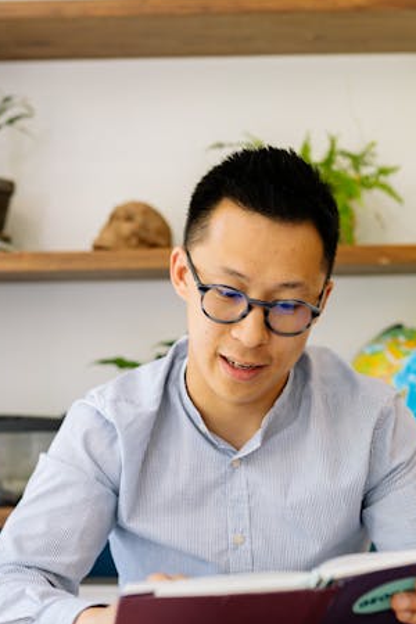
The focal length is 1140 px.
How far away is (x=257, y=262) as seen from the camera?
4.69ft

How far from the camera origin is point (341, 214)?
9.10 ft

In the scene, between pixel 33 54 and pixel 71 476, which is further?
pixel 33 54

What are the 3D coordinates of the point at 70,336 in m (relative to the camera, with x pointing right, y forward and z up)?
(-0.38, 3.12, -0.07)

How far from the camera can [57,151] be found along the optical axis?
313cm

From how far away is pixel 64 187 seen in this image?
10.3ft

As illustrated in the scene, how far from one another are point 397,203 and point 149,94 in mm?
741

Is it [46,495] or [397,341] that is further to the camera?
[397,341]

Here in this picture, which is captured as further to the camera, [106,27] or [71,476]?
[106,27]

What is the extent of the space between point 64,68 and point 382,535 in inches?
77.4

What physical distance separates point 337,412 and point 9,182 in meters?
1.57

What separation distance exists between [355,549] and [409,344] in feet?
3.93

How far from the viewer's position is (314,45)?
9.88 feet

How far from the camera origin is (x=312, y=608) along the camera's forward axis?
3.43ft

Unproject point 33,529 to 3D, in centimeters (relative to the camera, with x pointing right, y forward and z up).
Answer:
(-22, 147, -28)

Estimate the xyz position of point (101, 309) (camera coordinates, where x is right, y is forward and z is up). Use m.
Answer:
(-0.29, 3.12, 0.01)

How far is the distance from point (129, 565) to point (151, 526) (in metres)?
0.10

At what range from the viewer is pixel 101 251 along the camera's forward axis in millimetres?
2769

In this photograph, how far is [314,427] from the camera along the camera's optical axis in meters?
1.59

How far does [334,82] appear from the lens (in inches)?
122
